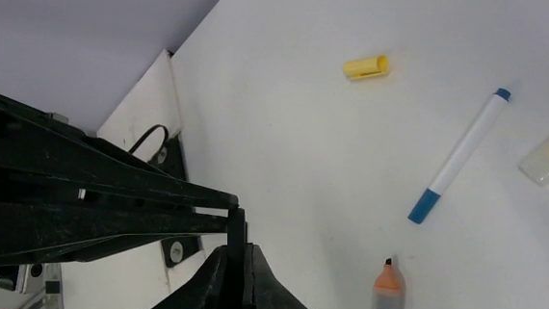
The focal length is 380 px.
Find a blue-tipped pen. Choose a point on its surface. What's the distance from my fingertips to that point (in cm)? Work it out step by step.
Where the fingertips would meet: at (239, 252), depth ≈ 14.9 cm
Blue-tipped pen: at (460, 158), depth ≈ 30.4 cm
Ahead = object depth - fingertip depth = 30.4 - 14.9 = 15.5 cm
Right of the fingertips ≈ 17.3 cm
Down from the fingertips ≈ -5.5 cm
Straight-line distance = sqrt(ahead^2 + right^2 + down^2) = sqrt(15.5^2 + 17.3^2 + (-5.5)^2) = 23.9 cm
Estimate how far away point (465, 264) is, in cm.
29.3
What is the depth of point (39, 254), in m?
0.131
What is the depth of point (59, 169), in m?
0.122
